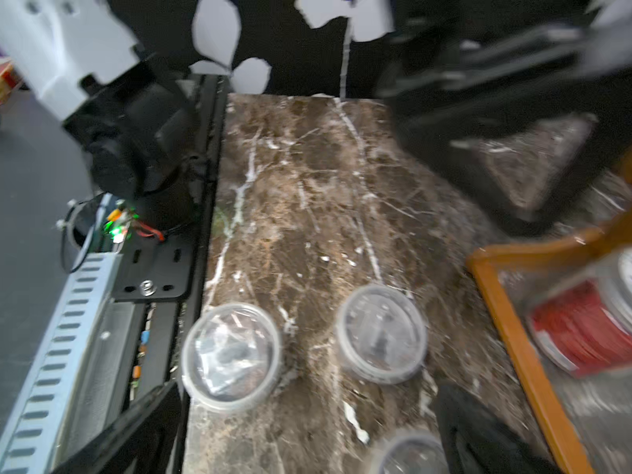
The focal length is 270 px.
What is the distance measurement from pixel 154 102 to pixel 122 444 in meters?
0.215

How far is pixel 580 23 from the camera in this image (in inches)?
2.54

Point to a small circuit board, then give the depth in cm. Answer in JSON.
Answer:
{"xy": [117, 229], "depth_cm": 28.4}

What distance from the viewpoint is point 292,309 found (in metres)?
0.269

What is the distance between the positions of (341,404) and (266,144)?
1.084ft

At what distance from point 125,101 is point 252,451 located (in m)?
0.265

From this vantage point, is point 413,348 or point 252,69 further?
point 252,69

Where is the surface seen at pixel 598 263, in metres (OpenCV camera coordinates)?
(0.228, 0.020, 0.225)

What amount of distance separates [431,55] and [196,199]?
0.971 ft

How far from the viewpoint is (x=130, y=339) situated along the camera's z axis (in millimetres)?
232

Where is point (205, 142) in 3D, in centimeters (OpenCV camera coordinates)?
(-16.4, -13.0, 38.8)

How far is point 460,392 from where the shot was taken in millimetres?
86

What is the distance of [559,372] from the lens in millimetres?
268

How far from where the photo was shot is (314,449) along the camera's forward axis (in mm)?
209

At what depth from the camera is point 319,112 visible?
18.13 inches

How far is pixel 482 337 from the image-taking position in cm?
27.8

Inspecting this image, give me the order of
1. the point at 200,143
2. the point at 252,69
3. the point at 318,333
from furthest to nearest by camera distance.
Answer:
the point at 252,69, the point at 200,143, the point at 318,333

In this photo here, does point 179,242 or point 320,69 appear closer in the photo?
point 179,242
